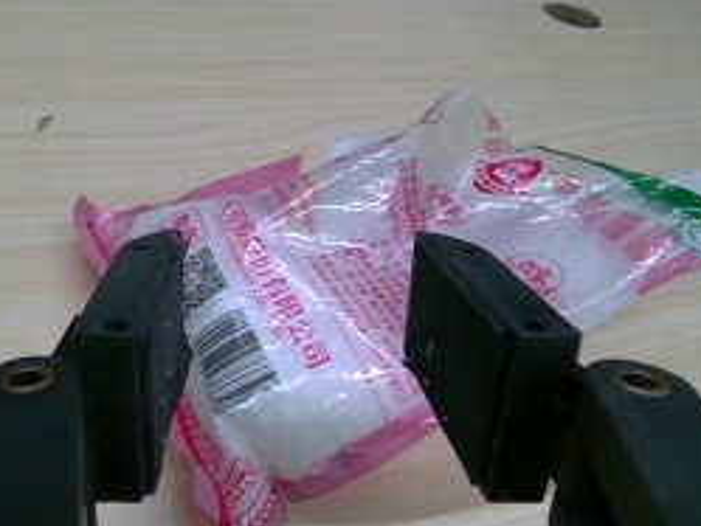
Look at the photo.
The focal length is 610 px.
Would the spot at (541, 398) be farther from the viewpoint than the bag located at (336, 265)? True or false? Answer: false
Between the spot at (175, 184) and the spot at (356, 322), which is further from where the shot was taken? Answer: the spot at (175, 184)
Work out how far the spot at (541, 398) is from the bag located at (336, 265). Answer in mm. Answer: 130 mm
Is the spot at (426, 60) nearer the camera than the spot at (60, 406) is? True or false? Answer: false
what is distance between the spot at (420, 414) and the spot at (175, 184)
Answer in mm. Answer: 169 mm
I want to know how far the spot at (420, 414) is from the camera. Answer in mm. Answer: 191 mm
